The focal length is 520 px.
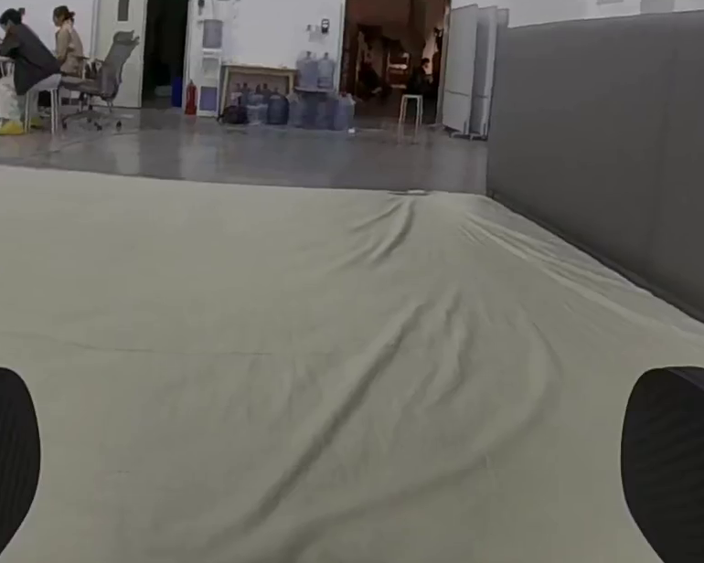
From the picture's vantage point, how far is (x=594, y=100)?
967 millimetres

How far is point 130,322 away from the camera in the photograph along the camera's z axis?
66.8cm

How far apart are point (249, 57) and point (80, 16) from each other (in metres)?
2.482

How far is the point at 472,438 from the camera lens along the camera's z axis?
1.752ft

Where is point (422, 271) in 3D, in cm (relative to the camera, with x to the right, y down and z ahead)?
(12.8, -1.5, 94.9)

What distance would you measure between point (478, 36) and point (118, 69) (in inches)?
176.27

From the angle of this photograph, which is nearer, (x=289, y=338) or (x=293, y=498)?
(x=293, y=498)

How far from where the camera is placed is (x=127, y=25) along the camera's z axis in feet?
19.629

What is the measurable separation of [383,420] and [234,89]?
21.285 feet

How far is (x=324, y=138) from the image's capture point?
19.421ft

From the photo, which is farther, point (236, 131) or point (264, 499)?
point (236, 131)

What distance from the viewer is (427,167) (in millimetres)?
4787

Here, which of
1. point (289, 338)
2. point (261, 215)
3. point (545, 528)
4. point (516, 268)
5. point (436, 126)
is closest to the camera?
point (545, 528)

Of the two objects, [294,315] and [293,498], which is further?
[294,315]

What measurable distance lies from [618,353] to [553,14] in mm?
8150

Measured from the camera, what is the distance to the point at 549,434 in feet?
1.760

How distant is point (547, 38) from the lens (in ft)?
3.646

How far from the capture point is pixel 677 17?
2.306 ft

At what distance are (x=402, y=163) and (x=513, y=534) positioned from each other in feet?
15.344

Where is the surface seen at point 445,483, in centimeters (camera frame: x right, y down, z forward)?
(8.6, 19.3, 47.1)

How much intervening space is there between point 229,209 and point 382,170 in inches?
136.49

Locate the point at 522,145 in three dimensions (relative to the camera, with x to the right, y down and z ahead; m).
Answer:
(0.454, -0.338, 1.292)

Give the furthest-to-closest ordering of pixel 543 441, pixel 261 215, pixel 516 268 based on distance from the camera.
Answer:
1. pixel 261 215
2. pixel 516 268
3. pixel 543 441
